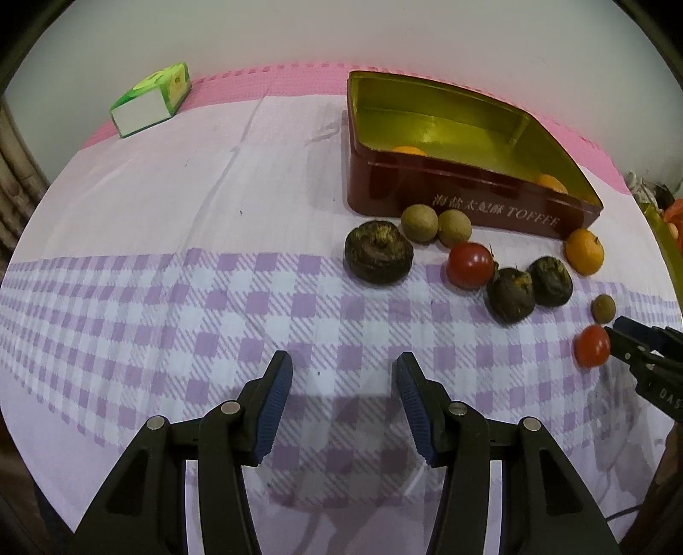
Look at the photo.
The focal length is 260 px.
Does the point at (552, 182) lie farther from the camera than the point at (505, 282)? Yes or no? Yes
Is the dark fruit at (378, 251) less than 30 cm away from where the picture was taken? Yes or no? Yes
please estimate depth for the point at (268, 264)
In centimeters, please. The camera is separated from the point at (268, 264) by 15.1 cm.
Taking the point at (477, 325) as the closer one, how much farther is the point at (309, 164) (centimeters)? Behind the point at (477, 325), at a greater camera distance, sits the point at (309, 164), by 5.3 cm.
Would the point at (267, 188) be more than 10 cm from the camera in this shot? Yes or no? Yes
